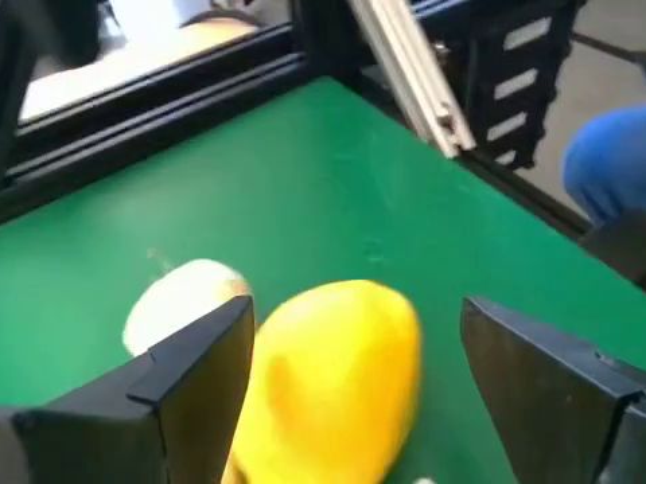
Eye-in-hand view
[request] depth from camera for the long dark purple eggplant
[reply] not found
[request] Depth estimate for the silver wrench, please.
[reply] not found
